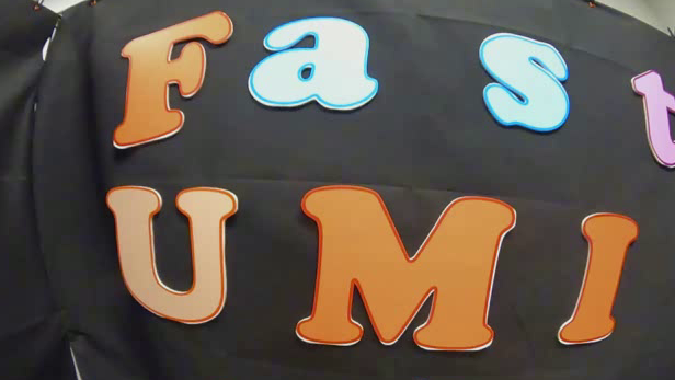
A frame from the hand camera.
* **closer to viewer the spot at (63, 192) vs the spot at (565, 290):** spot at (565, 290)
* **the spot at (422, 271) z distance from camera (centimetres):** 56
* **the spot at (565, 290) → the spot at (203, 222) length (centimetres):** 70
